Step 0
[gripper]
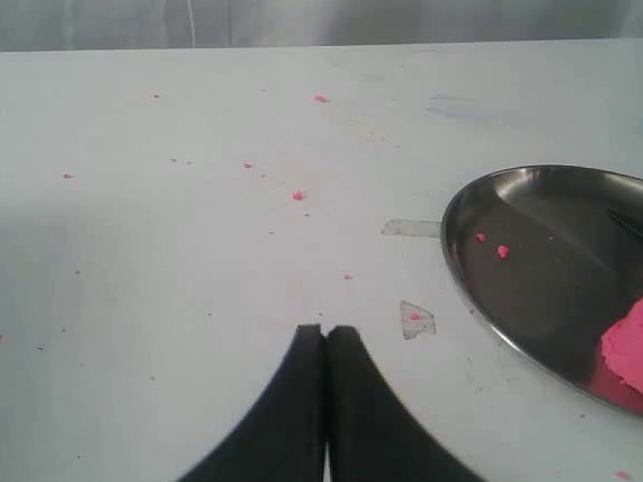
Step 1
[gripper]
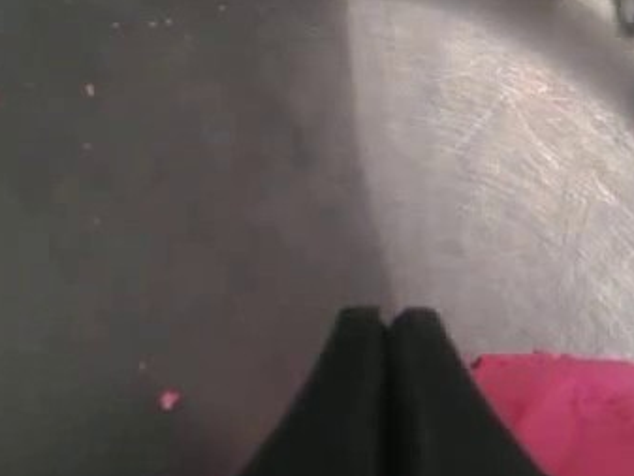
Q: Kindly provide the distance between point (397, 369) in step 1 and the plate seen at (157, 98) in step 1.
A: The real-world distance between point (397, 369) in step 1 and the plate seen at (157, 98) in step 1 is approximately 3 in.
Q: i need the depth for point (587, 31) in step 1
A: Point (587, 31) in step 1 is at a depth of 8 in.
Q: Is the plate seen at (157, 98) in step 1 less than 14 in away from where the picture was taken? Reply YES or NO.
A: YES.
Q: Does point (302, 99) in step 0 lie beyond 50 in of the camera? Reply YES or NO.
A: NO.
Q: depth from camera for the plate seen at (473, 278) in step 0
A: The camera's distance to the plate seen at (473, 278) in step 0 comes out to 15 in.
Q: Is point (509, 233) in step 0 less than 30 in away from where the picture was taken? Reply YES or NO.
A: YES.
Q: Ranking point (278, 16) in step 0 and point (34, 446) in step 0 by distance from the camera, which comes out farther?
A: Of the pair point (278, 16) in step 0 and point (34, 446) in step 0, the one farther out is point (278, 16) in step 0.
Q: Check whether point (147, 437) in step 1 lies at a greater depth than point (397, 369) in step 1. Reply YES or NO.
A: YES.
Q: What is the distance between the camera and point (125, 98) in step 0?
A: Measured from the camera, point (125, 98) in step 0 is 23 in away.
